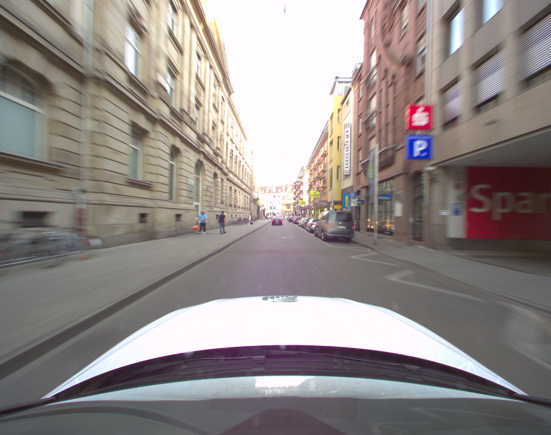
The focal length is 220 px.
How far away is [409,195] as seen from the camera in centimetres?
1278

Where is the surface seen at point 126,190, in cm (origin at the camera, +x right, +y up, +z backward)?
(-676, 119, -974)

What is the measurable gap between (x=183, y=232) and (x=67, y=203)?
7.04 metres

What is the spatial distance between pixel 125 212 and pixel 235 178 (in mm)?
27118

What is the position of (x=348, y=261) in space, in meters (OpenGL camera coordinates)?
(2.52, -1.52, -7.50)

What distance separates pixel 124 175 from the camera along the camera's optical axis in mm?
9659

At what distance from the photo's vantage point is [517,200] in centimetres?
1032

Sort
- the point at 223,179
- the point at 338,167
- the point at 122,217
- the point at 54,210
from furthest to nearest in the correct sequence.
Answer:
1. the point at 338,167
2. the point at 223,179
3. the point at 122,217
4. the point at 54,210

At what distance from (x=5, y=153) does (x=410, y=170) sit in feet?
56.4

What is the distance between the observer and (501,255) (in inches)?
358

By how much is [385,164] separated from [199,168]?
49.0 feet

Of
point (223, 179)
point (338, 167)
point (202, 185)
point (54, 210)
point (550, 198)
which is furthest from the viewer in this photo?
point (338, 167)

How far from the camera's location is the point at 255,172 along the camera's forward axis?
197ft

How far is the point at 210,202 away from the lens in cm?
2091

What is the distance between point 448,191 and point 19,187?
642 inches

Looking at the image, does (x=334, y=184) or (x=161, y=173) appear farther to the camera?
(x=334, y=184)

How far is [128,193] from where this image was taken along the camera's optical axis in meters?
10.0

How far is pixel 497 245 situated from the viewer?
1035 centimetres

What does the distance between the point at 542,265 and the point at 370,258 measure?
18.3 feet

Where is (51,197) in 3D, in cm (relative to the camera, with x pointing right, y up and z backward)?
(-737, 67, -712)

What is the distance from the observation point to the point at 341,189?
88.3 ft

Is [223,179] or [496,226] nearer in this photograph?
[496,226]

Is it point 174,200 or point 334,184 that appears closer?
point 174,200
